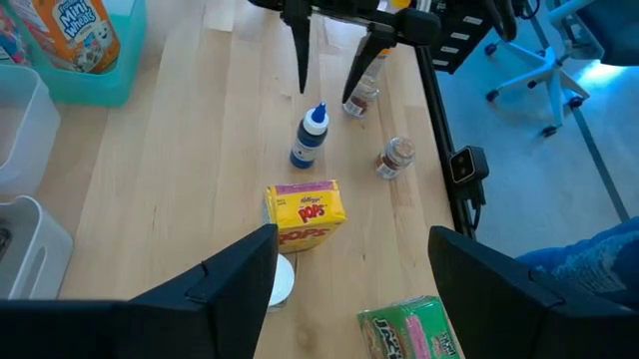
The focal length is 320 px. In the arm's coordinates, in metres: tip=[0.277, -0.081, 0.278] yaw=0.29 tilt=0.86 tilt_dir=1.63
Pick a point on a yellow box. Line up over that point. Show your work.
Yellow box: pixel (303, 205)
Spot straight below the gripper: (265, 317)
Gap right in the image ~ 0.013 m
Gap up in the image ~ 0.081 m
Image right, in the arm's axes = (cos(yaw), sin(yaw)) = (cos(0.29), sin(0.29)) = (0.958, 0.286)
Image up, in the arm's axes = (-sin(yaw), cos(yaw)) = (-0.286, 0.958)
Move = gap right * image right + gap up * image up = 0.013 * (0.958, 0.286) + 0.081 * (-0.286, 0.958) = (-0.011, 0.081) m
Goal = tip + move = (0.277, -0.081) + (-0.011, 0.081) = (0.266, 0.000) m
Distance to move = sqrt((-0.011)**2 + 0.081**2) = 0.082 m
Lined up to begin with (within 0.02 m)? 0.082 >= 0.02, so no
